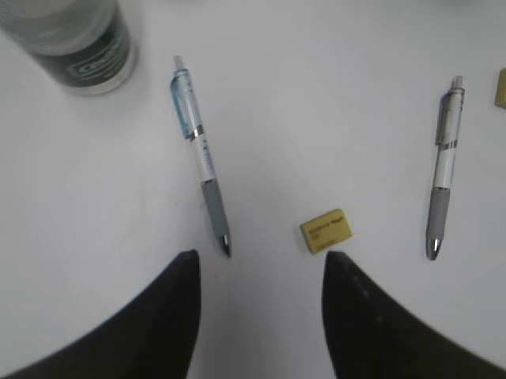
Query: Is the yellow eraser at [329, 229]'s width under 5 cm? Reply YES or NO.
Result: YES.
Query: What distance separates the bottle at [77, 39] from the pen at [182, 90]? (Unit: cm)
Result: 8.4 cm.
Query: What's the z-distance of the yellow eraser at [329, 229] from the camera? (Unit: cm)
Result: 27.6 cm.
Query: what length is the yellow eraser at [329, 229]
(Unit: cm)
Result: 3.3 cm.
